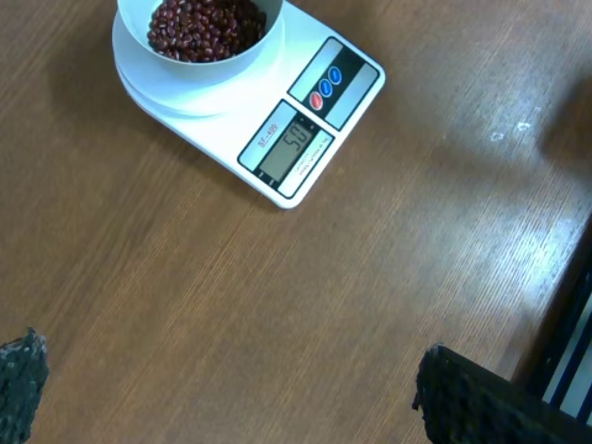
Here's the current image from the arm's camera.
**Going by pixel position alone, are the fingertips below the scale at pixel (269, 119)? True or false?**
True

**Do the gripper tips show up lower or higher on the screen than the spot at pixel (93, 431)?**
Higher

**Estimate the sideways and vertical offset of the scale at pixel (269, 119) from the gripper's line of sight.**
0.025m to the right and 0.003m up

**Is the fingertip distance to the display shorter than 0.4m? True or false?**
True

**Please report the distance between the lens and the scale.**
0.331m

